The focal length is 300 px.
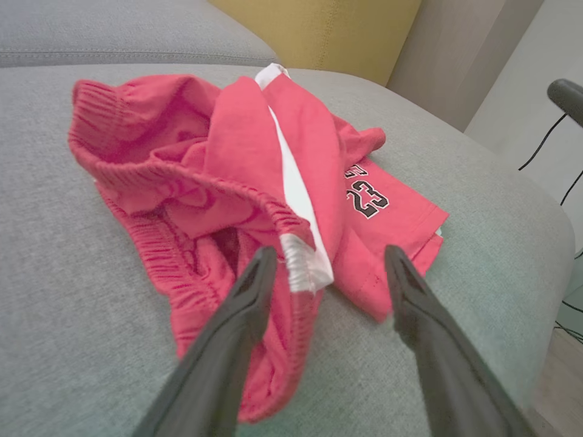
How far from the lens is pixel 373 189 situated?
240 mm

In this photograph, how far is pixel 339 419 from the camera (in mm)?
129

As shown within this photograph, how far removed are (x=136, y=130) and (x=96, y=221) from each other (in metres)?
0.055

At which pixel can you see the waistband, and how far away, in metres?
(122,172), 0.147 metres

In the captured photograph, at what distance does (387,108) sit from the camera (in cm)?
46.2

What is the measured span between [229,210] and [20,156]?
0.428 feet

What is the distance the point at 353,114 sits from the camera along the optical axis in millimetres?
394

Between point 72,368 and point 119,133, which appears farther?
point 119,133

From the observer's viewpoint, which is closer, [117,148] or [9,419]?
[9,419]

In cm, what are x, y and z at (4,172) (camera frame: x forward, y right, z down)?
(16.9, -15.0, -2.4)

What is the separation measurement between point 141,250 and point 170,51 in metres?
0.486

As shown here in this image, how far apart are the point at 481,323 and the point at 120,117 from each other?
0.253 meters

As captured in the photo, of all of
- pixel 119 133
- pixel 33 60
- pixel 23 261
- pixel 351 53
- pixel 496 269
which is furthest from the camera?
pixel 351 53

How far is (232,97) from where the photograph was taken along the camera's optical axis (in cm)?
18.9

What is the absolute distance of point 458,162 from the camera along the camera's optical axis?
14.99 inches

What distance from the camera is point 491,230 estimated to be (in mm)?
276

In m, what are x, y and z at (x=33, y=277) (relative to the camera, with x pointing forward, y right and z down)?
(0.131, -0.107, 0.025)

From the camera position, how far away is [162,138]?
0.186 meters
